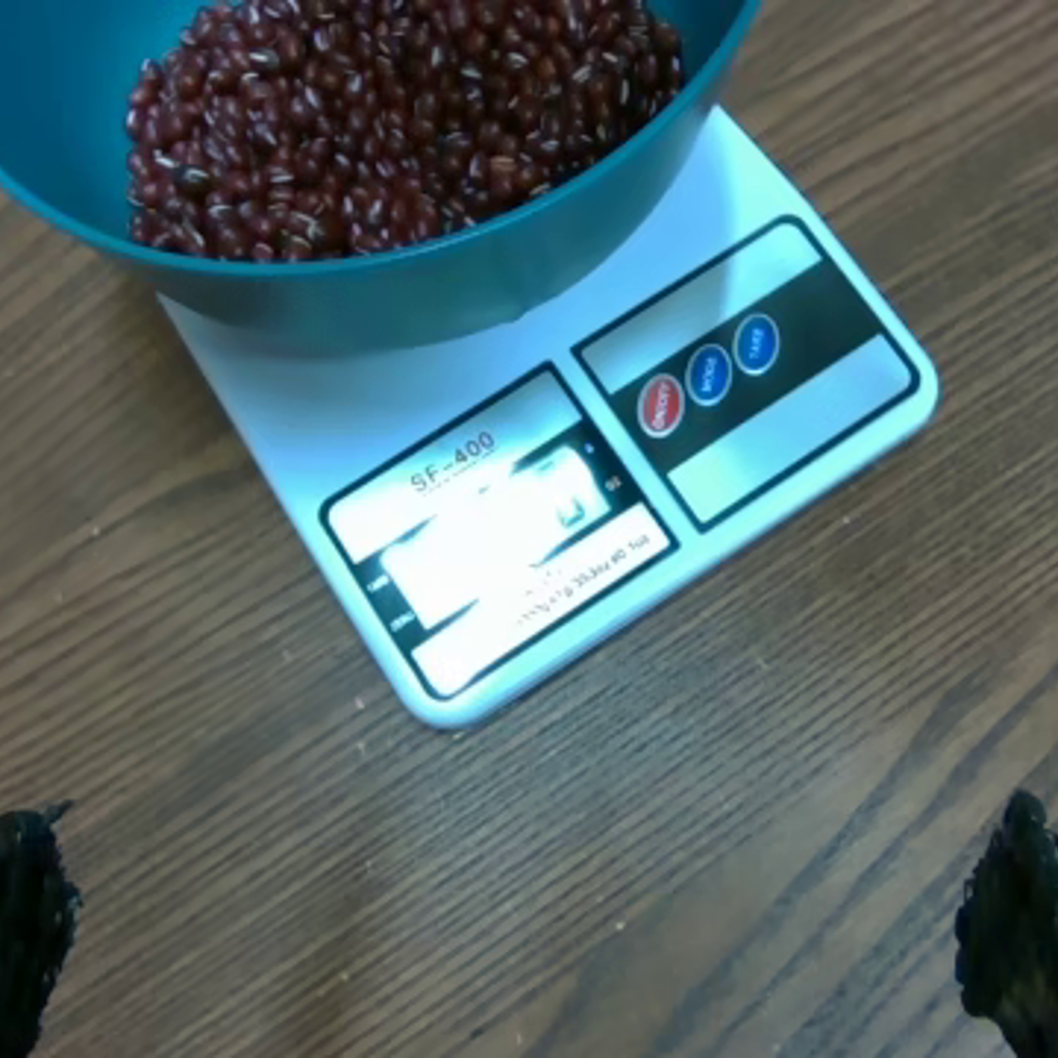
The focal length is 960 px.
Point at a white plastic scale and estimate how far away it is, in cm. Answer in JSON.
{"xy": [515, 498], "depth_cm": 22.9}
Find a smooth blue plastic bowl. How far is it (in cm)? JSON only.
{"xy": [33, 60], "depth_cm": 20.7}
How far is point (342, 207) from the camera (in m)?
0.22
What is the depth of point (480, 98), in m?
0.23
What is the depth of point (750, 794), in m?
0.22
